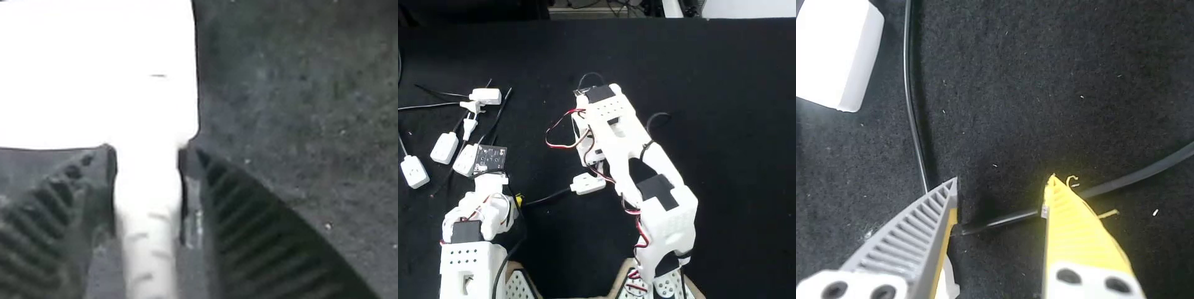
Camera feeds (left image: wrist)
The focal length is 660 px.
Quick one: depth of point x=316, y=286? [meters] 0.096 meters
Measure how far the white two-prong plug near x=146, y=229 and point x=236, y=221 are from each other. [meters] 0.020 meters
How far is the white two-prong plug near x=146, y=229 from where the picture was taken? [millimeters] 123 millimeters
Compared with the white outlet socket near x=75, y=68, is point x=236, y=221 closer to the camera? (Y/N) Y
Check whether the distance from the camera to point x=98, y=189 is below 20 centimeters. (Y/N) Y
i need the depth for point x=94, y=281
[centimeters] 22.3 centimeters
